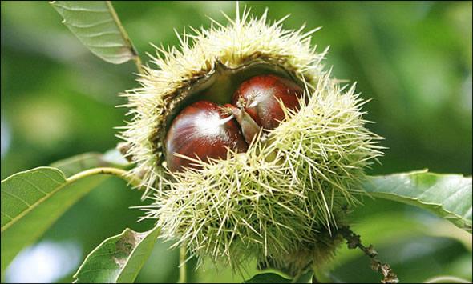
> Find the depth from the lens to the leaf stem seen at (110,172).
about 25.6 centimetres
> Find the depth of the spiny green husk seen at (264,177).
about 21.4 centimetres
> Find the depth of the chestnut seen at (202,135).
about 23.0 centimetres
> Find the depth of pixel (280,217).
about 22.0 centimetres
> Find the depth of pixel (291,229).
about 21.9 centimetres
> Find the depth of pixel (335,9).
about 37.5 centimetres
